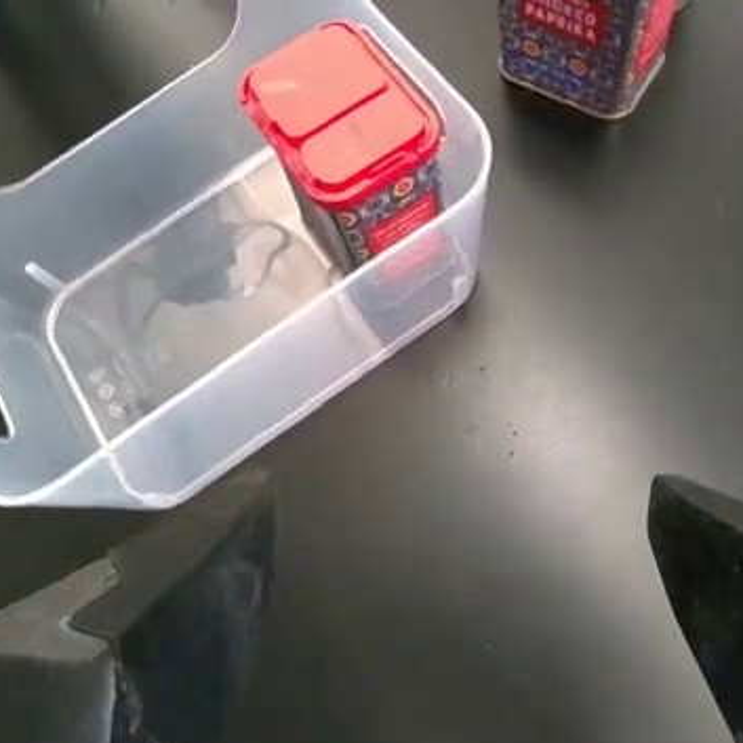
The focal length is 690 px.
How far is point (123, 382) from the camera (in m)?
0.30
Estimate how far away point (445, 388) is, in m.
0.27
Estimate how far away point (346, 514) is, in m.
0.26
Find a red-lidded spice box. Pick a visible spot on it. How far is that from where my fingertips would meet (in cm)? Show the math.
Where the fingertips would meet: pixel (464, 498), depth ≈ 10.9 cm
Red-lidded spice box: pixel (346, 118), depth ≈ 21.6 cm
Forward = object depth - fingertip depth = 21.6 - 10.9 = 10.7 cm
Right of the fingertips ≈ -2.7 cm
Down from the fingertips ≈ -10.2 cm
Distance = sqrt(forward^2 + right^2 + down^2) = sqrt(10.7^2 + (-2.7)^2 + (-10.2)^2) = 15.0 cm
